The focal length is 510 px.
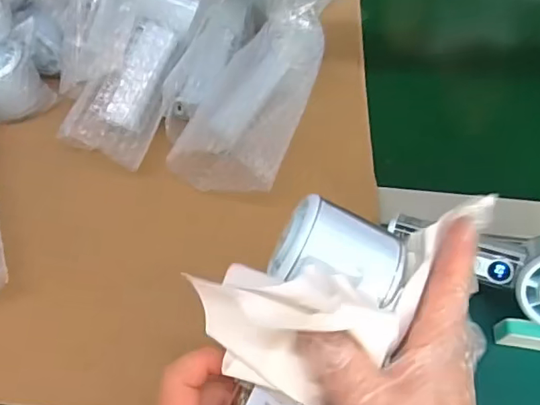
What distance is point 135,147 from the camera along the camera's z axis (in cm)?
42.8

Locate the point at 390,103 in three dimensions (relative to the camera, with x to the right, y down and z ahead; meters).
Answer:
(0.346, -0.289, 1.520)

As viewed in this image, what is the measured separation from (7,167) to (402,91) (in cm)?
123.8

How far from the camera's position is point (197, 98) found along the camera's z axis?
45.3 centimetres

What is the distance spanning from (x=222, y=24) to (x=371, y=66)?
43.52 inches

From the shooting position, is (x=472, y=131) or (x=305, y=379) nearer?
(x=305, y=379)

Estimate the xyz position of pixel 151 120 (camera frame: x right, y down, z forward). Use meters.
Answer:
(-0.106, -0.073, 0.446)

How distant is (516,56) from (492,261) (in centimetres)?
99.4

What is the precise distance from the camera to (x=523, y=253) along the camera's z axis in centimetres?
39.4

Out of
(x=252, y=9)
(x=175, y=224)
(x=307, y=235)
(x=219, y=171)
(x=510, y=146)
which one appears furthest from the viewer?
(x=510, y=146)

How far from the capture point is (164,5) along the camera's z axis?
1.437ft

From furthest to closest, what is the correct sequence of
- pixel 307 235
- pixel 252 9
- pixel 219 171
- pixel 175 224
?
pixel 252 9, pixel 219 171, pixel 175 224, pixel 307 235

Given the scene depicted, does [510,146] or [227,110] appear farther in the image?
[510,146]

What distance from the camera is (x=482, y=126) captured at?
137.8 centimetres

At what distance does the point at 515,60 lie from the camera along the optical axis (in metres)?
1.224

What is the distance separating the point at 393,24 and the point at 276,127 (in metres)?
1.137

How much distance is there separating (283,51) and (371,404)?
318mm

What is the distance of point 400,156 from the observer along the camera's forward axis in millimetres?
1556

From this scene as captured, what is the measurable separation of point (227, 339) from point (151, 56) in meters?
0.272

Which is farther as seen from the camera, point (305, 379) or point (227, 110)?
point (227, 110)

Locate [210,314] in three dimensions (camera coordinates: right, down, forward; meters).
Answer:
(-0.032, 0.059, 0.270)

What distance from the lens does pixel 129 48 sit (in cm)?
42.5

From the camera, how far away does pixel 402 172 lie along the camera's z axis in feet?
5.158
